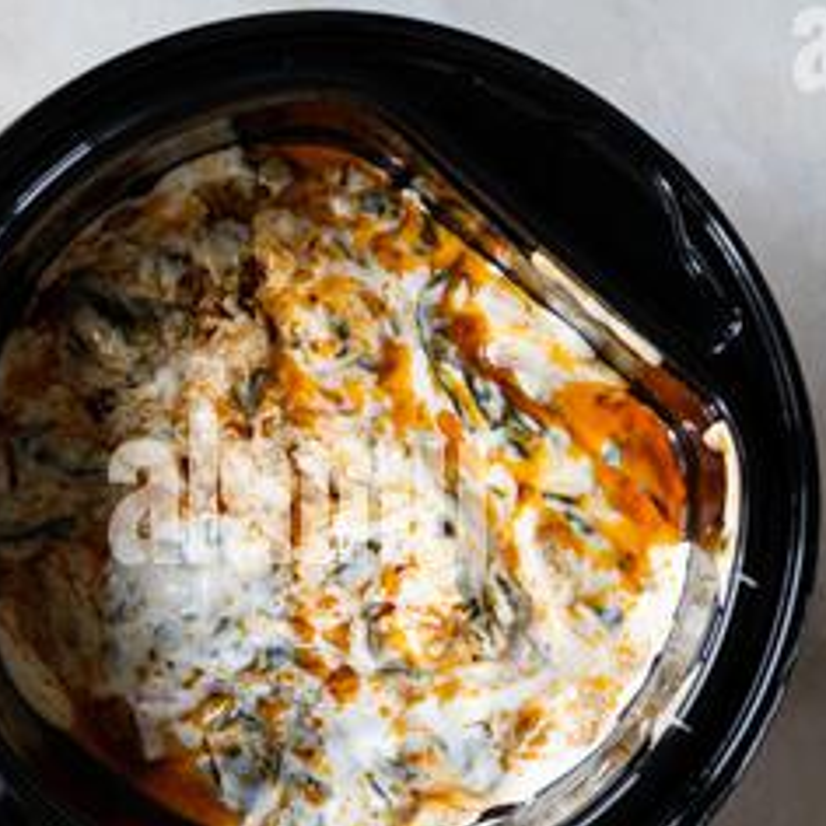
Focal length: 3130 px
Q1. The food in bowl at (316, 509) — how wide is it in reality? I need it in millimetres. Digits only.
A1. 100

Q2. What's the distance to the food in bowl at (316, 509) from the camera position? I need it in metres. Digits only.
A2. 0.433

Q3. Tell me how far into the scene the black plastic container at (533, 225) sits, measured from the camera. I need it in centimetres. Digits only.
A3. 41.0

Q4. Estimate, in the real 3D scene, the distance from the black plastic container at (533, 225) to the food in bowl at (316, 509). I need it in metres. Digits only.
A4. 0.051

